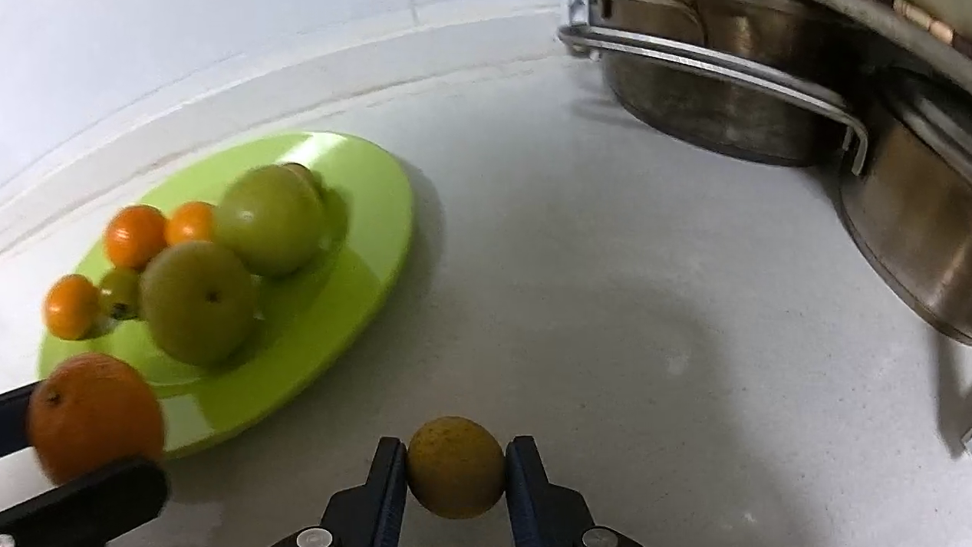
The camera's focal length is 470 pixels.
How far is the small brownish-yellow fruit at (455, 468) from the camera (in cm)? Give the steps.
True size ≈ 2.6 cm
Endpoints: (455, 416), (455, 518)
Size in pixels = 518 - 416 = 102 px
Depth = focal length · true size / size in pixels = 470 · 2.6 / 102 = 12.0 cm
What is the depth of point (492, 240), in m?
0.21
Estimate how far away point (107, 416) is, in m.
0.09
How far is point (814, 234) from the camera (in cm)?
19.3
